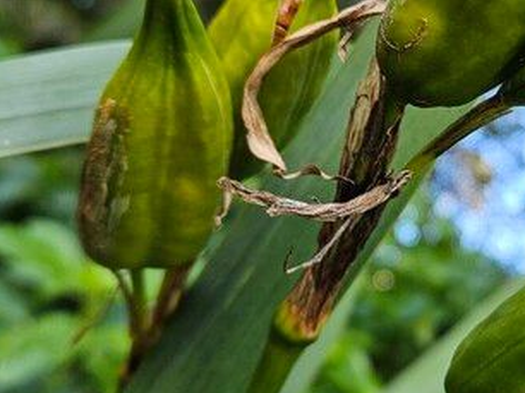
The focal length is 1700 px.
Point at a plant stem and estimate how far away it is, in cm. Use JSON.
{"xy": [458, 133], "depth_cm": 23.8}
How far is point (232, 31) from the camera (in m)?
0.259
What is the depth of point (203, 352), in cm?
25.8
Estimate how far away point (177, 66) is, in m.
0.235
